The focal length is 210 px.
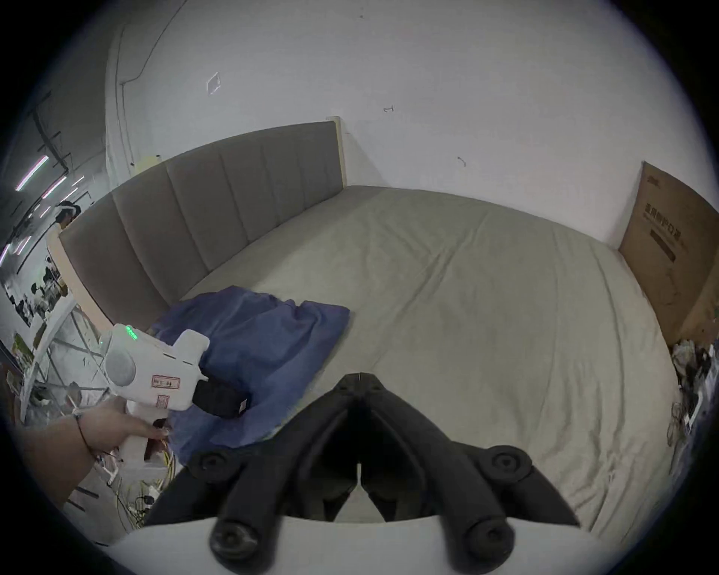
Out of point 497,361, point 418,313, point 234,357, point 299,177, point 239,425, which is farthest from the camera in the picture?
point 299,177

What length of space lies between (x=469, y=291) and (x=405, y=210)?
0.43 m

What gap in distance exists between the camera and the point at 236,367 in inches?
11.12

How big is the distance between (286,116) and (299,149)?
0.55 metres

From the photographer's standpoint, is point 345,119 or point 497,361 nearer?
point 497,361

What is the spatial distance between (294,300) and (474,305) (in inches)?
13.61

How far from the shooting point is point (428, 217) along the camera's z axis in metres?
0.65

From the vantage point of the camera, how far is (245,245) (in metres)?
0.62

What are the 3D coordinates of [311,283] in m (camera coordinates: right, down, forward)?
(-0.102, -0.010, 0.445)

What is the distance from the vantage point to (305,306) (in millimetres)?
378

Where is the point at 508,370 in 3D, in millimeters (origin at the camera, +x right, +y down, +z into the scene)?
(222, 123, 252)

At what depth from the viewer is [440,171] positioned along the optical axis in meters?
0.81

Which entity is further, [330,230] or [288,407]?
[330,230]

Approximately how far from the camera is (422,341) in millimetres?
312

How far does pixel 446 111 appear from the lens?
2.044 ft

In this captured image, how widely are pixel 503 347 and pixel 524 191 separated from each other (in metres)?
0.79

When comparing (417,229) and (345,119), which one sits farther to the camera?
(345,119)

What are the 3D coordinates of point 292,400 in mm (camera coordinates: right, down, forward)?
(-89, 151, 250)

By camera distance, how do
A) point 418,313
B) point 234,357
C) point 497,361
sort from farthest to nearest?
point 418,313
point 234,357
point 497,361

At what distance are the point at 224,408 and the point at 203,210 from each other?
506 millimetres

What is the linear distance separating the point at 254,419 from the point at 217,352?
0.463 feet

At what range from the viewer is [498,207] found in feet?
2.38

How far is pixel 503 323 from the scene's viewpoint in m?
0.32
